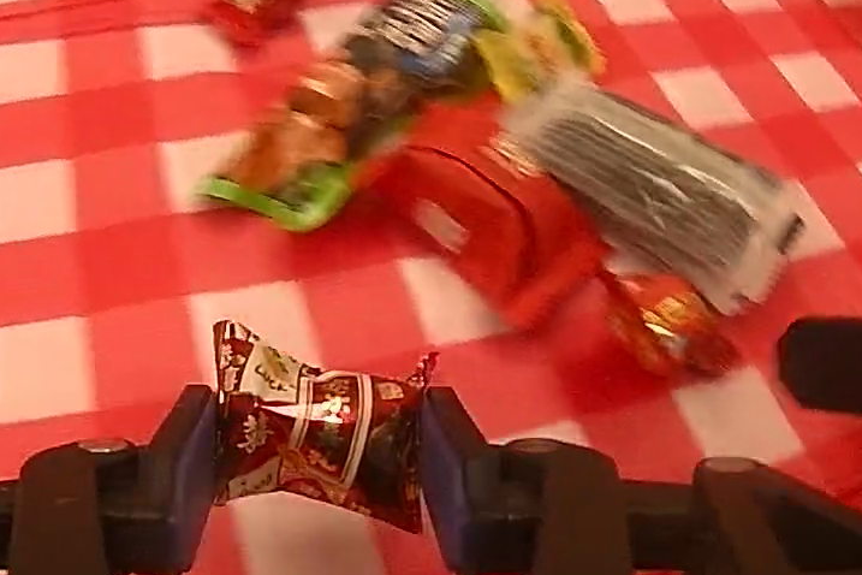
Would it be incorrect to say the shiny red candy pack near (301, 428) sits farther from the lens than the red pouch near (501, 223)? Yes.
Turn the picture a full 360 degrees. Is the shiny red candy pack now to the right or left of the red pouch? Left.
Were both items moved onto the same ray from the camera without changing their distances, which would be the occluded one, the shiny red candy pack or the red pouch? The red pouch.
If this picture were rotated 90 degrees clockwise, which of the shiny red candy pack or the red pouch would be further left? The shiny red candy pack.
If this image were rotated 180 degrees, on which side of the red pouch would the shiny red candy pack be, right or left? Right.
